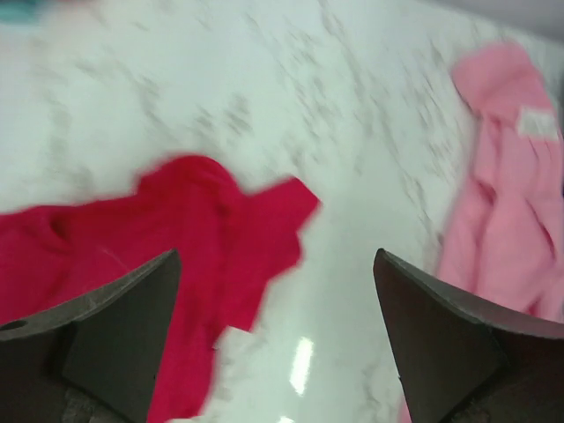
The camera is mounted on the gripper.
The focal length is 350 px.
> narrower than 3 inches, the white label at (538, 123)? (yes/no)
yes
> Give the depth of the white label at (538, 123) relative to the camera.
15.2 inches
